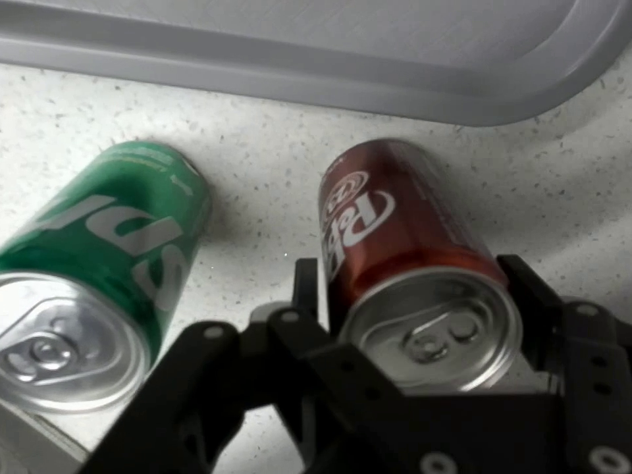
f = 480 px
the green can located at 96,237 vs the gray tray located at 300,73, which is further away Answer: the gray tray
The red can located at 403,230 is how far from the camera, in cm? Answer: 14.4 centimetres
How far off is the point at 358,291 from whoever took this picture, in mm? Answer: 134 millimetres
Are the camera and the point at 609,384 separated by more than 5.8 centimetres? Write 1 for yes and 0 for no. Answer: 1
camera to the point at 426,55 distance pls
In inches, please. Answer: 7.8 inches
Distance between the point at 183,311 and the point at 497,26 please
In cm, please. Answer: 20.3 centimetres
